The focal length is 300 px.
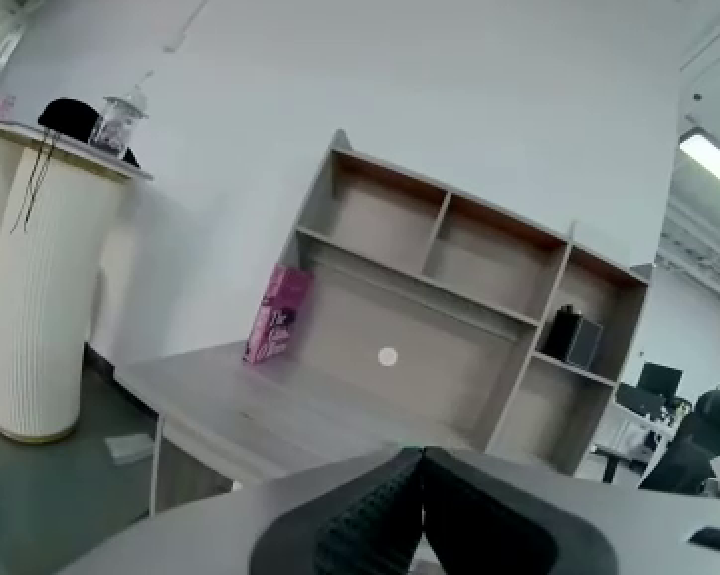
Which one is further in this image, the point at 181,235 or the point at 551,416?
the point at 181,235

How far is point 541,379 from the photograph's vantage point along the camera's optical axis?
0.690 metres

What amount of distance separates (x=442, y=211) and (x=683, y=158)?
2.509 meters

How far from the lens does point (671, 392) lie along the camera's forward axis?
1861 mm

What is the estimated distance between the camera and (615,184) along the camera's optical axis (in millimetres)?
676

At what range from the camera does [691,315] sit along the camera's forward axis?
2.513 m

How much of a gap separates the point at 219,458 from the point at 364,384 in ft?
1.450

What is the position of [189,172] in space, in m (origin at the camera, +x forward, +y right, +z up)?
(0.942, -0.573, 0.382)

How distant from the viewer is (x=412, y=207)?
0.790 meters

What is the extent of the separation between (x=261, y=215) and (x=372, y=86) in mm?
512

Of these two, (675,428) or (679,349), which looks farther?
(679,349)

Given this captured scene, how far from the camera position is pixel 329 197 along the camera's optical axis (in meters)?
0.806

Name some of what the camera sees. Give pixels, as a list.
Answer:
- white ribbed stand [36, 299]

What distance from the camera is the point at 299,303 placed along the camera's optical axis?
81.3cm

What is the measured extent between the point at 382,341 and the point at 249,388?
1.166 feet

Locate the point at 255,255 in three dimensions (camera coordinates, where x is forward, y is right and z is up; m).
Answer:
(0.875, -0.304, 0.093)

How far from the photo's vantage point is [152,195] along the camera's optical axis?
970mm

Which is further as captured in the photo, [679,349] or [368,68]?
[679,349]
